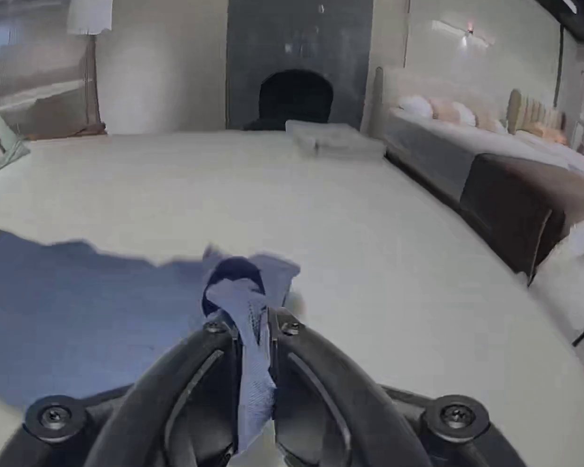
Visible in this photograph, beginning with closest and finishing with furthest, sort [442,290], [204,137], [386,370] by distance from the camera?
[386,370] < [442,290] < [204,137]

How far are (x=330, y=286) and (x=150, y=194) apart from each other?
1.390 ft

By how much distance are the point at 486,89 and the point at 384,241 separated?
371.0cm

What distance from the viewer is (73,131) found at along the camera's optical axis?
4.288 feet

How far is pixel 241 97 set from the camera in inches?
92.00

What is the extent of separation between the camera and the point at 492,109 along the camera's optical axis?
8.314 feet

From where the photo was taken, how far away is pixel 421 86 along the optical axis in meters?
2.308

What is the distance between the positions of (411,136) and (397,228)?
1.908 m

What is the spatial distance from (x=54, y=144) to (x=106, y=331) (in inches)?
43.69

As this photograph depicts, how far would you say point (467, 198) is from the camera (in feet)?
4.788

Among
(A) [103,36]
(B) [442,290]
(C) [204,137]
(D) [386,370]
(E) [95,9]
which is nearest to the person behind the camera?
(D) [386,370]

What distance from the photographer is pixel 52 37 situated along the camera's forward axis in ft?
3.506

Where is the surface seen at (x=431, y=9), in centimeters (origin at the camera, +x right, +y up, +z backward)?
(164.9, 236.3, -198.9)

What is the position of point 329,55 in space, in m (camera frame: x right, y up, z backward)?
(0.419, 1.728, -2.236)

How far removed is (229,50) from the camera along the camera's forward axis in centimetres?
204.4

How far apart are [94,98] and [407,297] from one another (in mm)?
2965

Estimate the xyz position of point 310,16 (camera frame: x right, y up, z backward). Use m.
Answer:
(0.236, 2.034, -1.970)

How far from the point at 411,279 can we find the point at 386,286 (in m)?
0.050

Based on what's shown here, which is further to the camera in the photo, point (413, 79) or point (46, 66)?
point (413, 79)

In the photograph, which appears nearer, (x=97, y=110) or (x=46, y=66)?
(x=46, y=66)

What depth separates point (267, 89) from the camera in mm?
1596

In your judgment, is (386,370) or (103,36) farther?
(103,36)

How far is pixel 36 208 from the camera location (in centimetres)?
41.9
